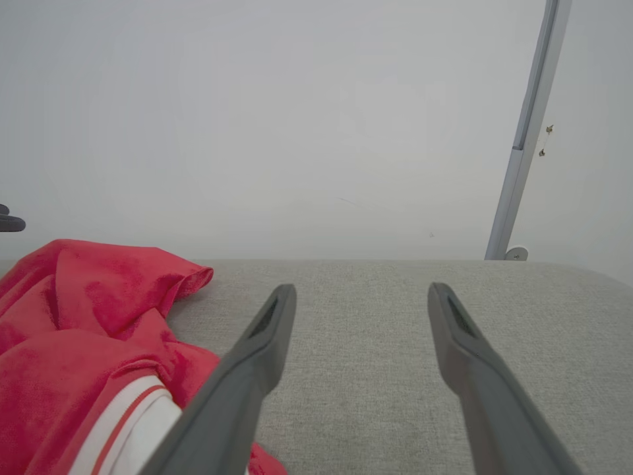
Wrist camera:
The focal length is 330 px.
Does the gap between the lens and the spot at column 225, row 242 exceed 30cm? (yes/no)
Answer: Yes.
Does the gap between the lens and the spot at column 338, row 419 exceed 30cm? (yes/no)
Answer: No.
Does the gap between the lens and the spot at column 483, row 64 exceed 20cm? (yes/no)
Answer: Yes.
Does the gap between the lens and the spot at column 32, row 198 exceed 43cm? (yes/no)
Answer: Yes.
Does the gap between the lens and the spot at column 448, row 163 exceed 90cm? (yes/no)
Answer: No.
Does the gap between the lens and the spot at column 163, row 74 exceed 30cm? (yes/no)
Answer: Yes.
